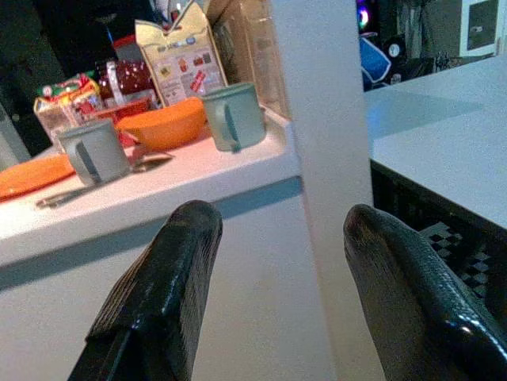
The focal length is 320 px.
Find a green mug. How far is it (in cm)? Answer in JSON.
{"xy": [231, 106], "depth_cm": 43.7}
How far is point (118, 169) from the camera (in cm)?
49.7
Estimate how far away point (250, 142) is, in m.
0.464
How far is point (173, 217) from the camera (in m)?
0.084
